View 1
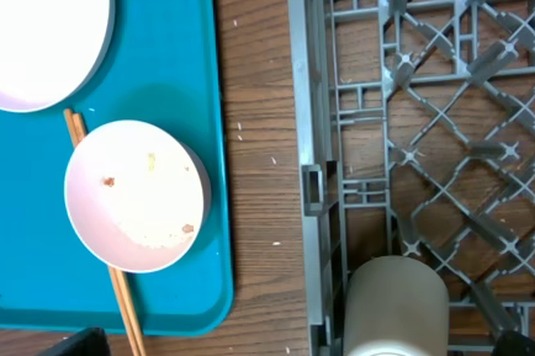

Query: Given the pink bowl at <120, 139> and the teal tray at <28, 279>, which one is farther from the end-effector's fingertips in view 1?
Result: the teal tray
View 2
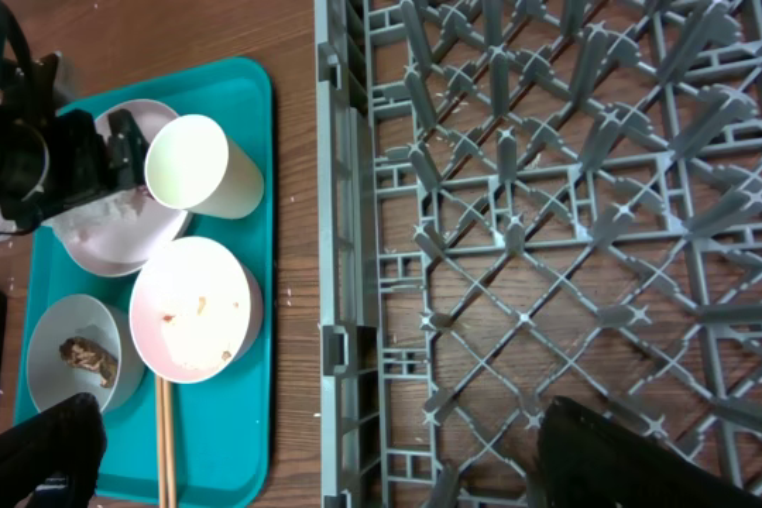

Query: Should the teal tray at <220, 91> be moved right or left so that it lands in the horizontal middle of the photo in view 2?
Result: right
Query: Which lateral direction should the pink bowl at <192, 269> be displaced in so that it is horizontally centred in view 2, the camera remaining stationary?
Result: right
